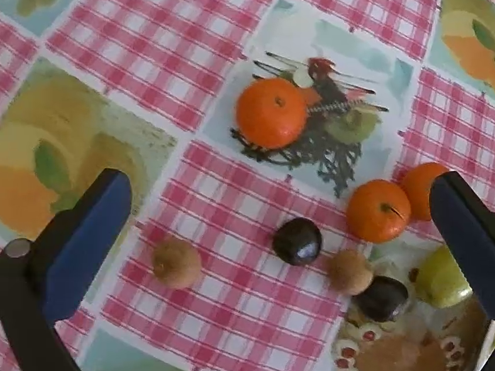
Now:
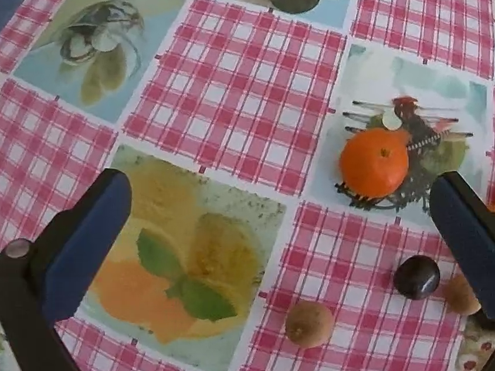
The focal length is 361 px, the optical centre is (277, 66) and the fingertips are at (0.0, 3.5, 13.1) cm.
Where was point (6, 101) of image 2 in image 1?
out of view
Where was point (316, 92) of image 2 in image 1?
[232, 37]
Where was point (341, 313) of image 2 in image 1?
[214, 261]
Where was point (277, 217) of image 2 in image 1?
[167, 150]
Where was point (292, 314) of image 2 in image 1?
[160, 249]
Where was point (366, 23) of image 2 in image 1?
out of view
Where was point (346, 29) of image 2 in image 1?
out of view
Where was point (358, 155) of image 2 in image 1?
[254, 100]
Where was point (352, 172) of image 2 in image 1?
[246, 117]
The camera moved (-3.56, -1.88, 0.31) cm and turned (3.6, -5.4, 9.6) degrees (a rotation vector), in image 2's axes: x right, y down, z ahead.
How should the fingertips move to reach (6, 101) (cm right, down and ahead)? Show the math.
Same point in image 1: out of view, so can't triangulate
Depth ~ 22.7 cm
Right of the camera ~ -21.6 cm
Down from the camera ~ 2.8 cm
Offset = (right, down, depth) - fingertips = (-21.6, 2.8, 22.7) - (0.0, 3.5, 13.1) = (-21.6, -0.7, 9.6) cm
Between the fingers? no
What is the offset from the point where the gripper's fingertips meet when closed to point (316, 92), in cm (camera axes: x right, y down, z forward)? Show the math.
Same point in image 1: (232, 37)
Lens distortion: small
With the camera's turn undone = (232, 37) rotated by (-3.6, 5.4, -9.6) degrees = (264, 65)
Disparity in x = 264 - 316 = -52 px
Pixels from centre = 264 - 277 = -13 px
Depth = (focal length * move right - pixels from centre * move ahead) / disparity = (361 * (-3.56) - (-13) * 0.31) / (-52) = (-1285.16 - (-4.03)) / (-52) = -1281.13 / (-52) = 24.6 cm
Right of the camera = (x - centre x) * depth / focal length = (316 - 277) * 24.6 / 361 = 2.7 cm
Down from the camera = (y - centre y) * depth / focal length = (92 - 66) * 24.6 / 361 = 1.8 cm
Offset = (right, down, depth) - fingertips = (2.7, 1.8, 24.6) - (0.0, 3.5, 13.1) = (2.7, -1.7, 11.5) cm
Between the fingers? no
